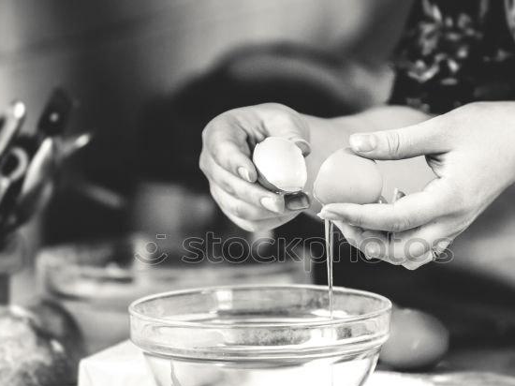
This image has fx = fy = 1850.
What is the length of the glass bowl near 139,276 at its widest or tallest, whichever is longer? Roughly is fine.
27 centimeters.

Which is closer to where the photo was taken from, the clear glass mixing bowl near 259,352 or the glass bowl near 139,276?
The clear glass mixing bowl.

What distance separates the white block of butter from the camera? Roughly is fine.
150 centimeters.

